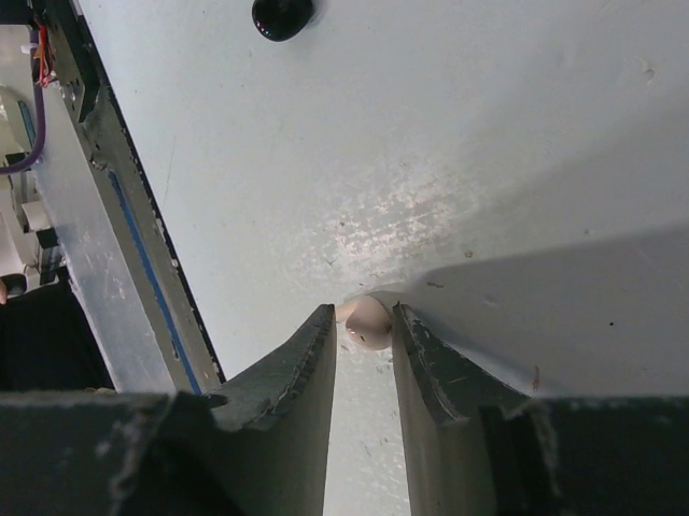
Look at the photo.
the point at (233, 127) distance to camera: 20.0 cm.
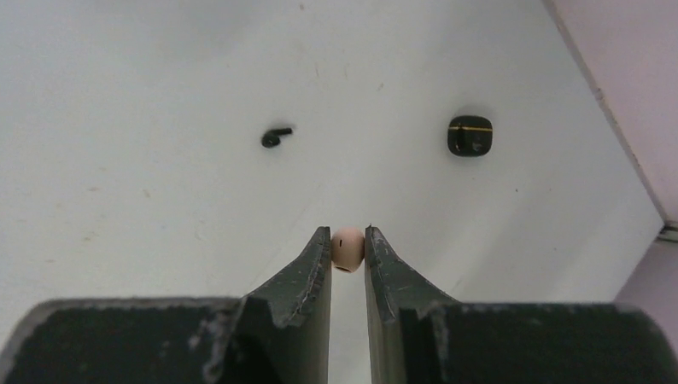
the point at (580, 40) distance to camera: 45.4 cm.
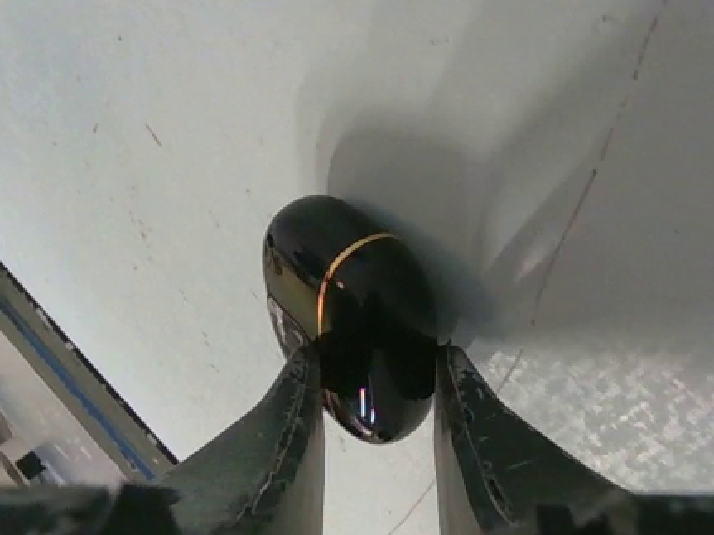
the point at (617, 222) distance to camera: 10.8 cm.
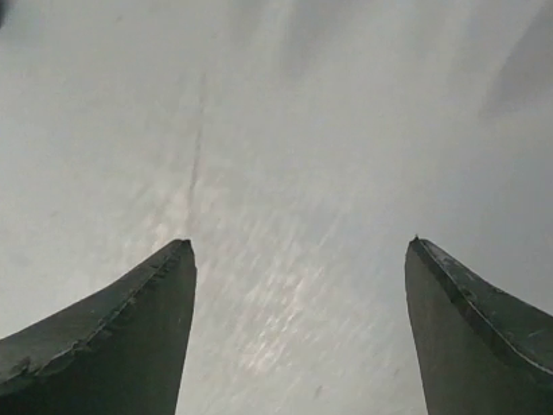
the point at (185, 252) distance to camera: 13.6 cm.
